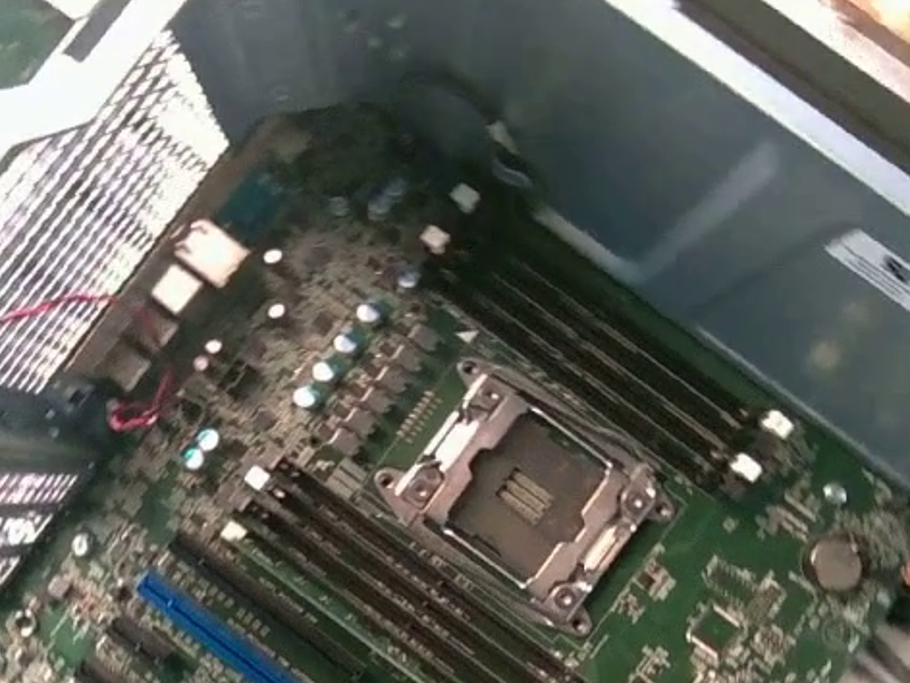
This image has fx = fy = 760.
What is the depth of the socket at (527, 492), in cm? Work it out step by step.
True span ≈ 8.6 cm
Edge pixels: (439, 430), (619, 557)
Span in pixels = √((619 − 439)² + (557 − 430)²) = 220 px
Depth = focal length × true span ÷ span in pixels = 760 × 8.6 ÷ 220 = 29.7 cm
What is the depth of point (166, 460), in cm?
30.6
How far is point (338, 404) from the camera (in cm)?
30.5
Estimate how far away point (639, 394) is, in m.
0.301
